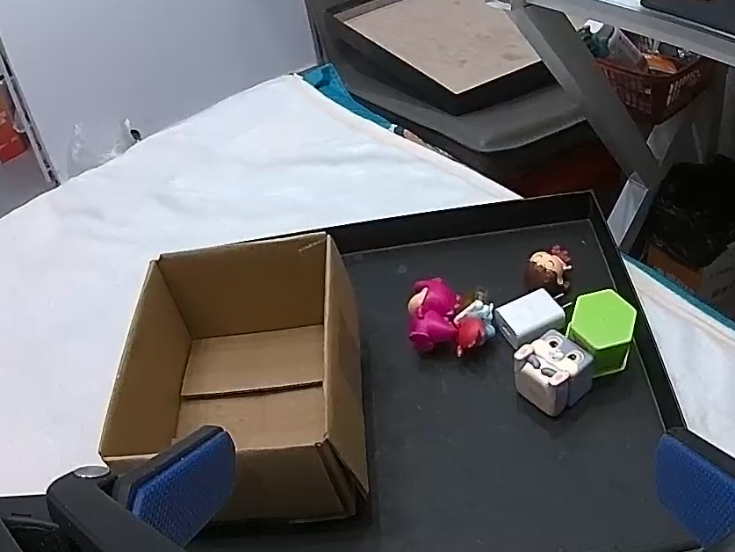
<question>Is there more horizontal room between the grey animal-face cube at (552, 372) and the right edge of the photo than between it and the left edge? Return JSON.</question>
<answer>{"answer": "no"}</answer>
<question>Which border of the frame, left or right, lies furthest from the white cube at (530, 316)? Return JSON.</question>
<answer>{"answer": "left"}</answer>
